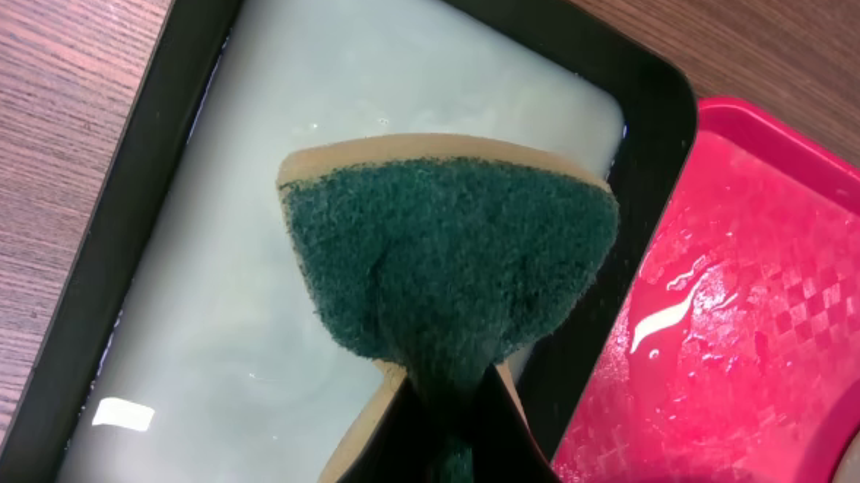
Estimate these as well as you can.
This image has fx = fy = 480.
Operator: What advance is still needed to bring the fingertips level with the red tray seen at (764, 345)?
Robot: Approx. 139mm.
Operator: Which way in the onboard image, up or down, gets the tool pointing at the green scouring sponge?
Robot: Up.
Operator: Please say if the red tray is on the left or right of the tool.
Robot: Right.
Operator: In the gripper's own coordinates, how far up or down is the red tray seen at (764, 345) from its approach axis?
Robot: Down: 109mm.
